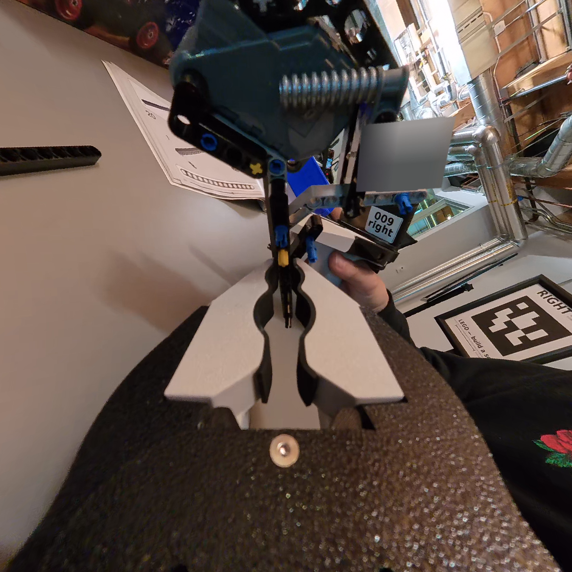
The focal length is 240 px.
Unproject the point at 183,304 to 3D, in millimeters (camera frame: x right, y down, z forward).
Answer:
(-66, 12, 155)

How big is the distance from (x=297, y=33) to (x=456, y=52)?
4.175m

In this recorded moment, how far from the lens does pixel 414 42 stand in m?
3.705

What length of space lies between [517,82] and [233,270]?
429.5 centimetres

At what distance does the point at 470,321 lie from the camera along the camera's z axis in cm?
75.8

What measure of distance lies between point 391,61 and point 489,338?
2.833ft

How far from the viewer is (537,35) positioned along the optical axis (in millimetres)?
2584

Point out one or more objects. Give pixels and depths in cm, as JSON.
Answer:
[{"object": "half-built Lego model", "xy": [247, 102], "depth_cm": 7.6}, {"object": "framed marker sign", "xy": [510, 322], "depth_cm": 69.0}]

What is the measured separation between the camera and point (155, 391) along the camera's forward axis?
0.065m

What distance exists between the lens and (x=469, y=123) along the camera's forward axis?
3.366 m

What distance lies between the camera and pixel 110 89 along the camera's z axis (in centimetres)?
20.1

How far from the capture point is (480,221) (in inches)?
140.97

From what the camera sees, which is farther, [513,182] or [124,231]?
[513,182]

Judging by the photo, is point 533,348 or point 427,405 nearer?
point 427,405

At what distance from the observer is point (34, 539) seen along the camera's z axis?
4.2 centimetres

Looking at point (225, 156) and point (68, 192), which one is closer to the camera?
point (225, 156)

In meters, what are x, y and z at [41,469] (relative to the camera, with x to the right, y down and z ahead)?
(-0.076, 0.057, 0.075)

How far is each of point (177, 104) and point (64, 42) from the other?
0.215 m
